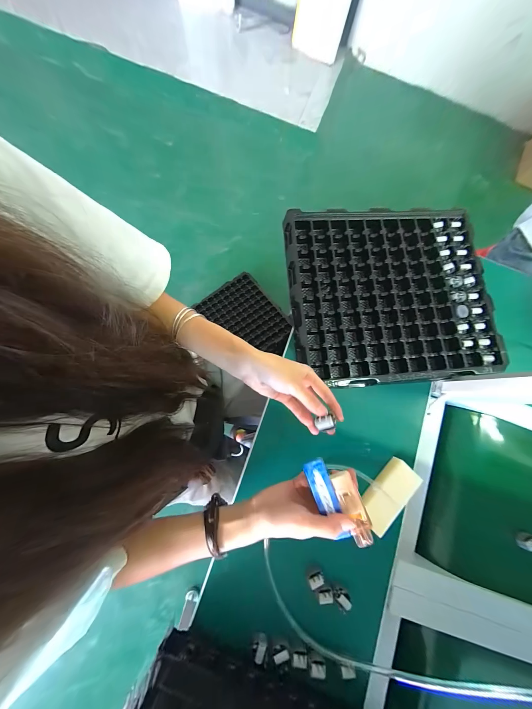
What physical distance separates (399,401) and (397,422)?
0.039 m

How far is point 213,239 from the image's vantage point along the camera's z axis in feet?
4.317

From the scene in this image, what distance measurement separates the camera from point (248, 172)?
52.74 inches

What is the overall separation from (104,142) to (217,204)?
77.2 cm

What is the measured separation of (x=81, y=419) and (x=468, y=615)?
2.171 ft

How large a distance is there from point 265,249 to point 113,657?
72.50 inches

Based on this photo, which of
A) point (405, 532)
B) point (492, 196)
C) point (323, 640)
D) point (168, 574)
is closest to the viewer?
point (323, 640)

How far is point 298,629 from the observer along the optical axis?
36.6cm

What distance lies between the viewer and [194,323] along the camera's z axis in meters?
0.339

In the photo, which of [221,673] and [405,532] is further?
[405,532]

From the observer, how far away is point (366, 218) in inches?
19.23

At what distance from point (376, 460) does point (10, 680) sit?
1.529ft

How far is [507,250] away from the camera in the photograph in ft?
2.296

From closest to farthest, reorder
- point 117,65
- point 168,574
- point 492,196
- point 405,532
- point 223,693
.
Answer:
point 223,693, point 405,532, point 168,574, point 492,196, point 117,65

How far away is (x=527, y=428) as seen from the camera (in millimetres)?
465

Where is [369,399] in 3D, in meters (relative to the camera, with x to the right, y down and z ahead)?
(0.207, 0.089, 0.463)

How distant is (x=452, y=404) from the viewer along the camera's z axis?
19.65 inches

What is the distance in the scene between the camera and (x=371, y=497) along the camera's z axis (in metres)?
0.391

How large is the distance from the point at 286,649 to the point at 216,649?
0.105 m

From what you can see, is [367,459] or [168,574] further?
[168,574]

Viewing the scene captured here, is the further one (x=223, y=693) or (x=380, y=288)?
(x=380, y=288)

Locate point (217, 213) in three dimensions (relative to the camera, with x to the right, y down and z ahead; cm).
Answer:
(-28.1, -81.4, 134.1)

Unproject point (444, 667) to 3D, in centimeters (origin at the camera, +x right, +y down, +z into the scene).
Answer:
(26.9, 47.2, 35.1)
